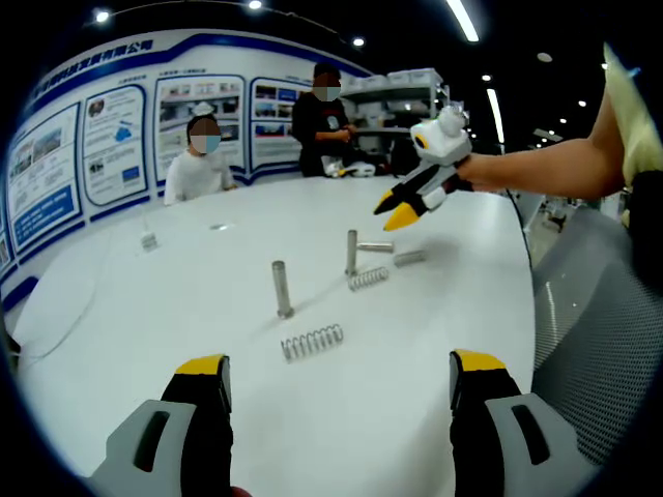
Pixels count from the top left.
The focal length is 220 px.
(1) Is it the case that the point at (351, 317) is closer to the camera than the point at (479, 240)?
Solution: Yes
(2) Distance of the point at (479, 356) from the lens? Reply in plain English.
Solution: 0.084 m or so.
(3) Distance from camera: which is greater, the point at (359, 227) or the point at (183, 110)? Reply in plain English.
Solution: The point at (183, 110) is further away.
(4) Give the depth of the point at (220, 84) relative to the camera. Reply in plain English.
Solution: The camera is 1.444 m from the point at (220, 84).
